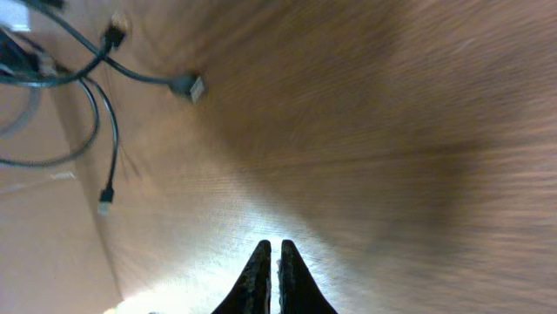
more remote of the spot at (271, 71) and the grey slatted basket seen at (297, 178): Can't see any grey slatted basket.
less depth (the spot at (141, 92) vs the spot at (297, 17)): The spot at (297, 17).
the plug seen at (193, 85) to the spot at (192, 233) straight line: 5.9 inches.
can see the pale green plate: False.
